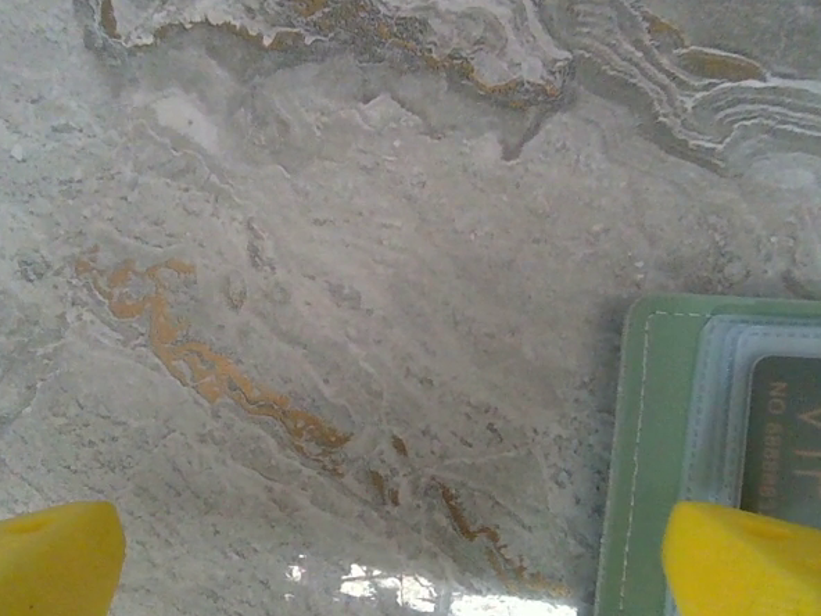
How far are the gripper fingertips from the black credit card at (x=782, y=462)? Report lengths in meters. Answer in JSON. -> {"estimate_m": 0.070}
